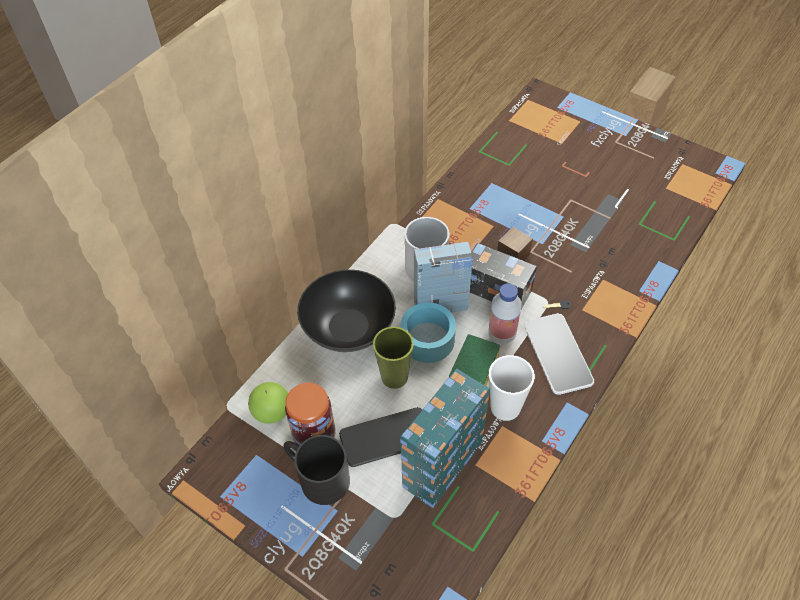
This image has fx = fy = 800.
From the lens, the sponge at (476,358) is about 1.38 m away.
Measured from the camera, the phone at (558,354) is 1.42 m away.
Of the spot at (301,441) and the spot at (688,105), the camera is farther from the spot at (688,105).
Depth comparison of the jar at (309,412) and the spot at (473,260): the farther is the spot at (473,260).
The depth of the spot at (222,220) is 1.63 m.
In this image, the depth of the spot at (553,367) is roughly 1.40 m.
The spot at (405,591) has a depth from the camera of 1.19 m.
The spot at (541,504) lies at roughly 2.01 m from the camera.
